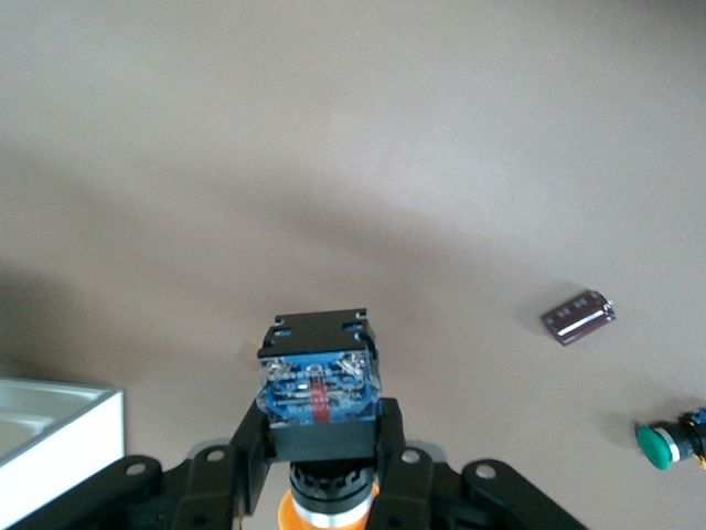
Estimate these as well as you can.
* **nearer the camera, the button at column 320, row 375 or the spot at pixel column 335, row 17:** the button at column 320, row 375
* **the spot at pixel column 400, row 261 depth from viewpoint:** 41 centimeters
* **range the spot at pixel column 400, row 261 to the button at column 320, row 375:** 29 centimeters
